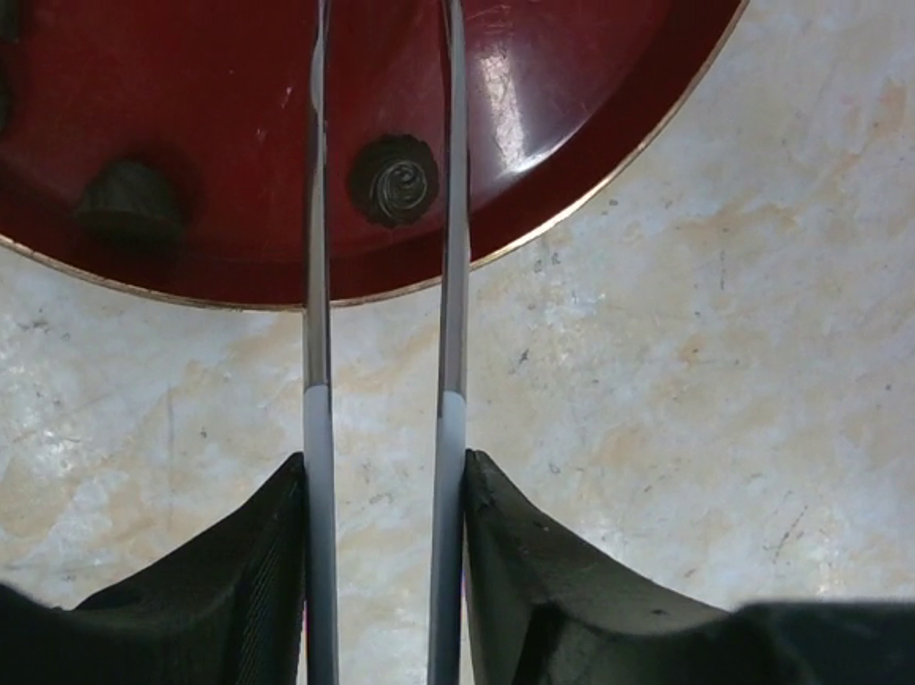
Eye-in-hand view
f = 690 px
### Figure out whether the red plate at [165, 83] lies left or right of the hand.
left

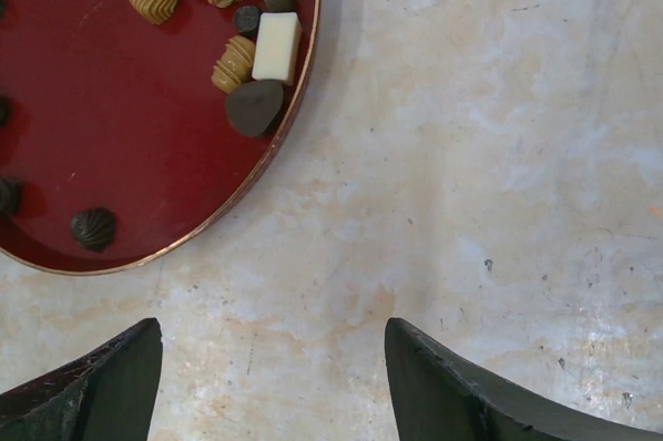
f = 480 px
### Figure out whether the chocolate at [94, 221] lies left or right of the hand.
left

